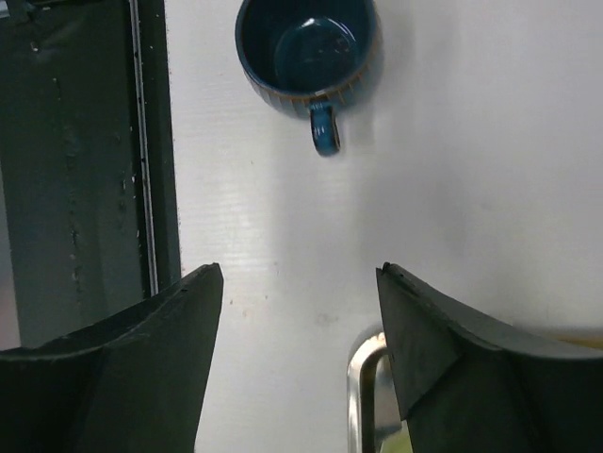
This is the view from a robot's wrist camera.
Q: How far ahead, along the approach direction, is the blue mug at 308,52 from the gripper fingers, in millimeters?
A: 174
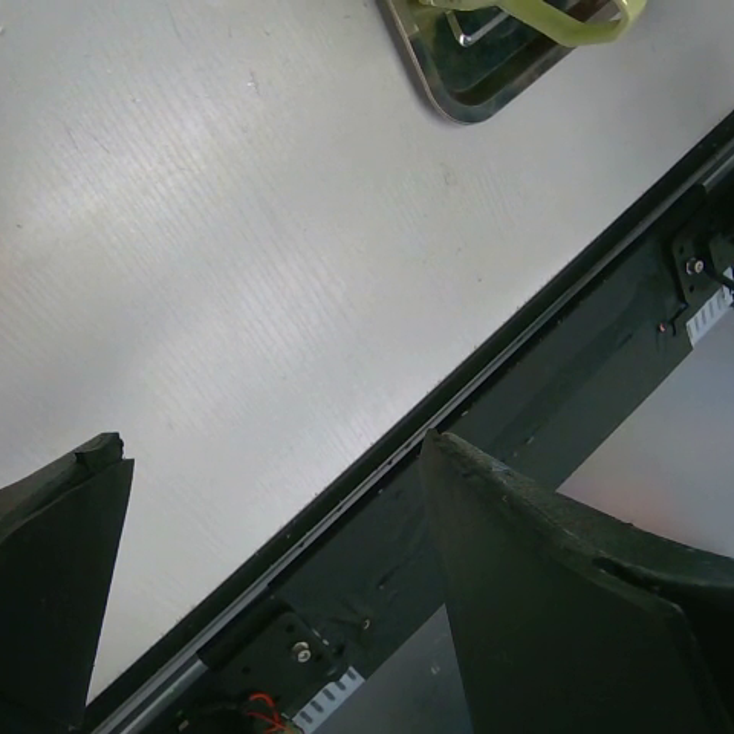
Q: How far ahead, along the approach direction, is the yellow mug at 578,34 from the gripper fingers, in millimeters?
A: 251
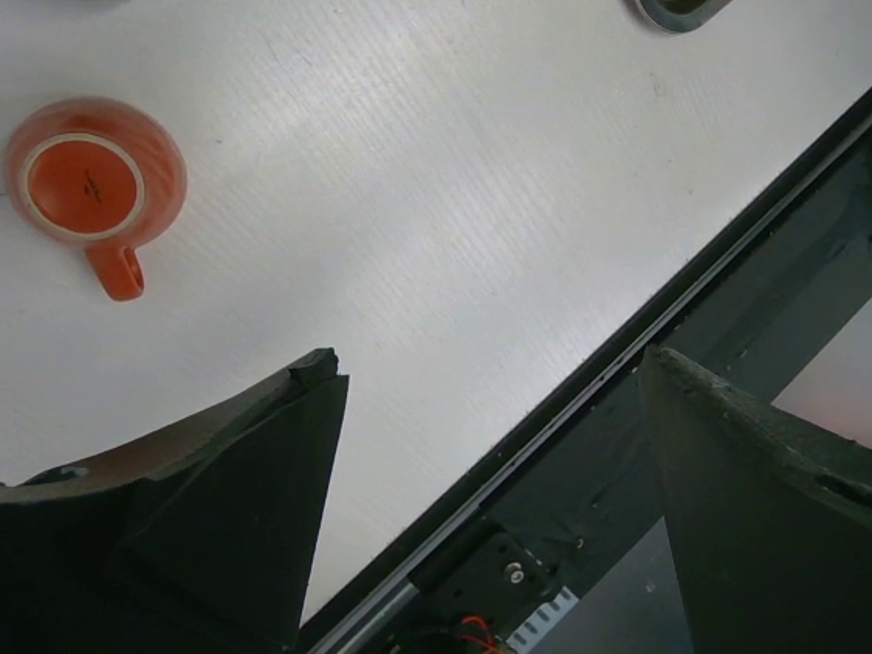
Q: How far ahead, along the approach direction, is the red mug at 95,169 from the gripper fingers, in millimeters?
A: 89
